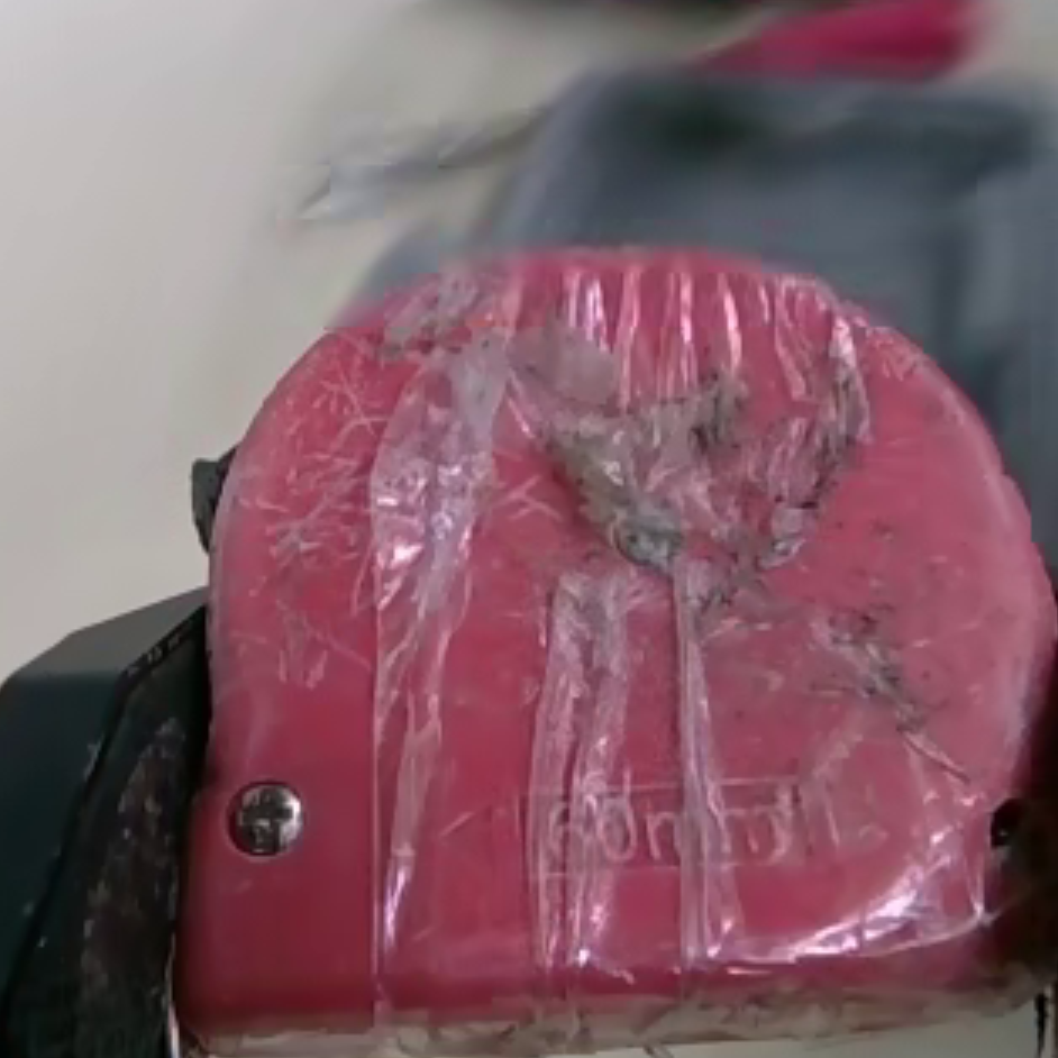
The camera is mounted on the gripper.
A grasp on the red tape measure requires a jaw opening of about 0.053 metres.
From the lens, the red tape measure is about 0.081 metres away.
